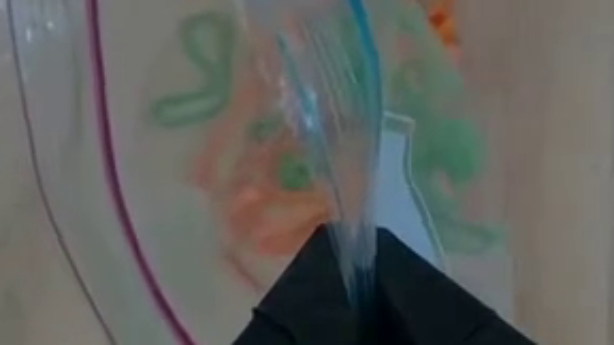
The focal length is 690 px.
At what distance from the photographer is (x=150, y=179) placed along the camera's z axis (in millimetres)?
330

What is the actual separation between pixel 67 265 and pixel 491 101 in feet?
0.70

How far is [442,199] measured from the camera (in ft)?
0.98

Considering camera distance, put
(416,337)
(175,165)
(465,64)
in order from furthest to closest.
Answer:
(175,165)
(465,64)
(416,337)

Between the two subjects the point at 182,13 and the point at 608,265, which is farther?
the point at 182,13

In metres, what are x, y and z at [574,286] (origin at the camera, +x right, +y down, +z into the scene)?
(0.107, 0.046, 0.285)

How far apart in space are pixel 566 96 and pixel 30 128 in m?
0.26

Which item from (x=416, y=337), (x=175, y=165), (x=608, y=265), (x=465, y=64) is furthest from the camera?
(x=175, y=165)

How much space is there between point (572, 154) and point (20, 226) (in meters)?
0.26

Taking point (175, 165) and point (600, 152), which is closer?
point (600, 152)

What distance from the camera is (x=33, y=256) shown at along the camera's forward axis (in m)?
0.34

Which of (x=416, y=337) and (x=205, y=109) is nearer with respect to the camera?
(x=416, y=337)

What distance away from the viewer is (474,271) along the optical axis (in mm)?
293

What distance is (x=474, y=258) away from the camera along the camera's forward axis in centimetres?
29.4

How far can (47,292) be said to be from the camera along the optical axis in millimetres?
333

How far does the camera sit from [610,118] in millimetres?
290

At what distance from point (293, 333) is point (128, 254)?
27.3 cm

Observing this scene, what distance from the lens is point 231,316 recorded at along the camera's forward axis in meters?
0.31

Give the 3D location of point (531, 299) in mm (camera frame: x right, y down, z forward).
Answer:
(91, 51, 287)

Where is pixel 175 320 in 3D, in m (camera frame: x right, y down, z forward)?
(-0.060, 0.067, 0.317)

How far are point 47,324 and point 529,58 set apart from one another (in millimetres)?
254

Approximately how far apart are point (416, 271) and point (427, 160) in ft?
0.74

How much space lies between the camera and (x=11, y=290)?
13.26 inches
